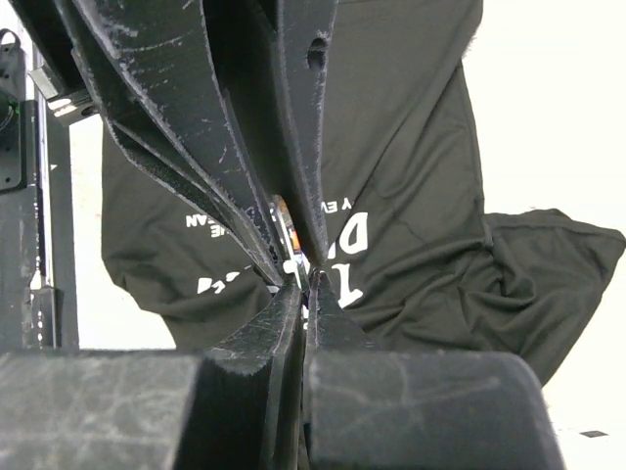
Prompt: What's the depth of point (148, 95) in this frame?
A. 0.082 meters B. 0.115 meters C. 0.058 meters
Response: A

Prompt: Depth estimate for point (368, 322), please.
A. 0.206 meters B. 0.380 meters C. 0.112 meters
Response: B

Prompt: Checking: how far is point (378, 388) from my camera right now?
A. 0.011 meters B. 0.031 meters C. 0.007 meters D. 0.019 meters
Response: B

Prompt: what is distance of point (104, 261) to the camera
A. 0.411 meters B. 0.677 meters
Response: A

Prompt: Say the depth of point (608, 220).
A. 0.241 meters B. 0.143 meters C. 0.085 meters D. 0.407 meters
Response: D

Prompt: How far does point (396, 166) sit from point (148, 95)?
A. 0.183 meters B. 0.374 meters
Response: B

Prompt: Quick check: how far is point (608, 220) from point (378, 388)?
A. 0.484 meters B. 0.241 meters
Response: A

